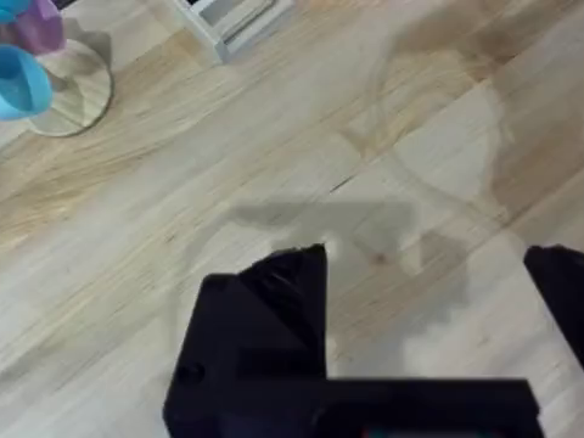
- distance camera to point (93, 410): 42.8 cm
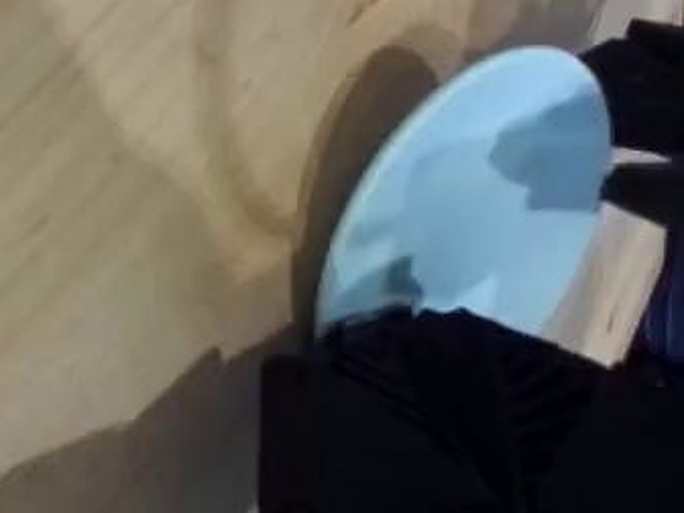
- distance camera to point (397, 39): 20.1 cm
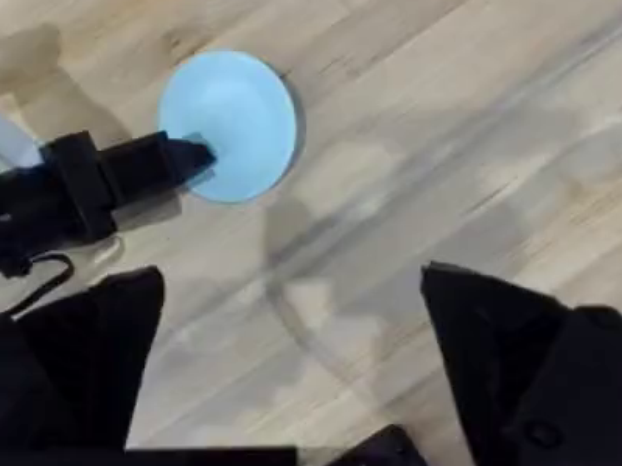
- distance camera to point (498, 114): 45.5 cm
